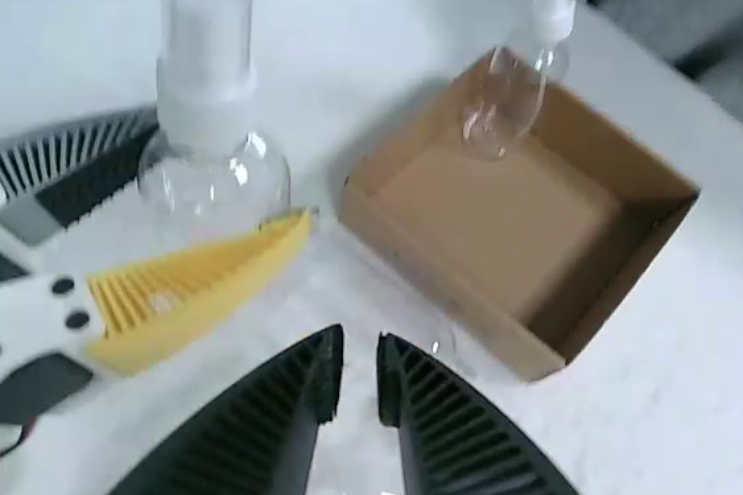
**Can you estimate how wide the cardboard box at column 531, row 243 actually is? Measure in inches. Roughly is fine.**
Probably around 7 inches.

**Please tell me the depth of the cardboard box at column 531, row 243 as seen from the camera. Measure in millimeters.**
About 392 millimeters.

